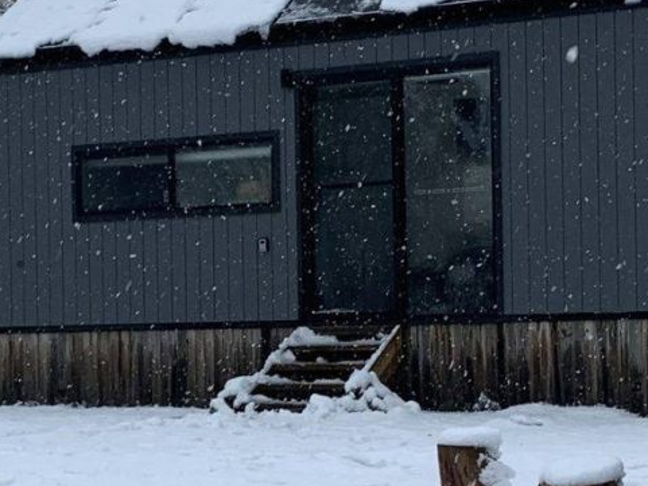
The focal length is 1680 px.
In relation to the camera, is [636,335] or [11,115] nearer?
[636,335]

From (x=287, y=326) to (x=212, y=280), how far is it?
86cm

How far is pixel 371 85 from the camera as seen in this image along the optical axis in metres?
14.4

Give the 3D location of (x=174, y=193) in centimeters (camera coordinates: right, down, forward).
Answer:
(-135, -45, 1518)

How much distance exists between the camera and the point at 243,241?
48.5ft

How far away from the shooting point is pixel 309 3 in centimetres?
1478

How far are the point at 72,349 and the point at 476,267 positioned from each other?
4031mm

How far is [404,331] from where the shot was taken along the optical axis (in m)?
14.1

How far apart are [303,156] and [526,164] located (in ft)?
6.62

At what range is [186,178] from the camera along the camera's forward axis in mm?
15151

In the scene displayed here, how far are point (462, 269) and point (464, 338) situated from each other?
636mm

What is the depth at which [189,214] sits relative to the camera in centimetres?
1505

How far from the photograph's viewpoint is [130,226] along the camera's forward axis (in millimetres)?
15342

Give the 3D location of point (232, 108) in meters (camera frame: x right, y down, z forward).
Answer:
(-0.81, -1.20, 14.85)

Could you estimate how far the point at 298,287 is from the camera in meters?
14.5

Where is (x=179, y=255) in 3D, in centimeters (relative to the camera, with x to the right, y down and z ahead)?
(-129, 11, 1506)

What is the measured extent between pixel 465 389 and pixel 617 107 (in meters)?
2.64

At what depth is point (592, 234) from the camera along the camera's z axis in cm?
1329

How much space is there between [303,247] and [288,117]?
1.13 m
